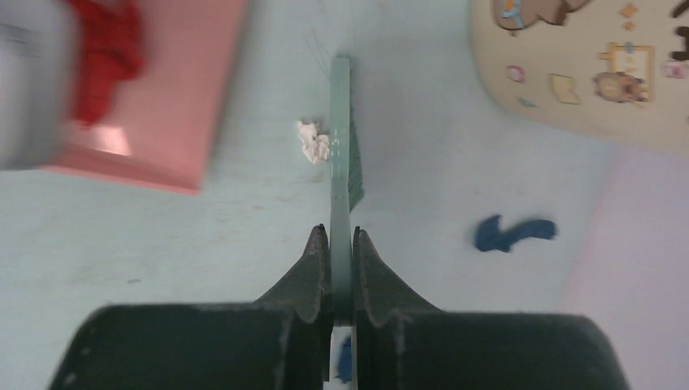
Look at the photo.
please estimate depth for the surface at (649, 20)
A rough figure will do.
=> About 17 cm from the camera.
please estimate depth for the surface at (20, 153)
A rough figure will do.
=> About 8 cm from the camera.
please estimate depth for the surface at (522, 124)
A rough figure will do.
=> About 37 cm from the camera.
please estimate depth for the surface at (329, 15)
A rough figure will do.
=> About 24 cm from the camera.
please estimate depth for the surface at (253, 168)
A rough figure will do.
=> About 25 cm from the camera.
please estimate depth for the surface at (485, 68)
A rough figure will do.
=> About 29 cm from the camera.
